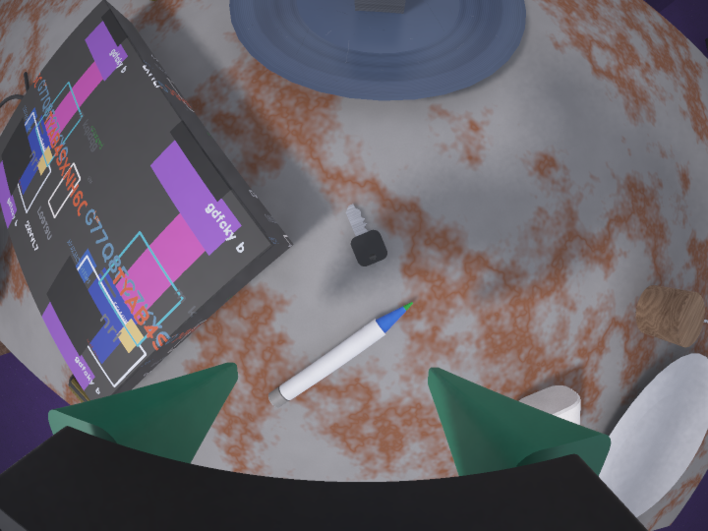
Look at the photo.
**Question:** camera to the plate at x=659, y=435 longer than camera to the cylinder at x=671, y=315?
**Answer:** yep

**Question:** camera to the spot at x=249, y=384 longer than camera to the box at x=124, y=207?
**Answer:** yep

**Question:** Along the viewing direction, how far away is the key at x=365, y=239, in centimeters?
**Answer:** Roughly 18.7 centimeters from the viewpoint.

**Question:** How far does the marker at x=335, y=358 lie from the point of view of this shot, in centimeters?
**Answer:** Around 18.4 centimeters.

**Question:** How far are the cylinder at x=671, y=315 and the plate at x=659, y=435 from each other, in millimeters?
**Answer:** 156 millimeters or so.

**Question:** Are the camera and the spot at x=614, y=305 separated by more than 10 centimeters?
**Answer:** yep

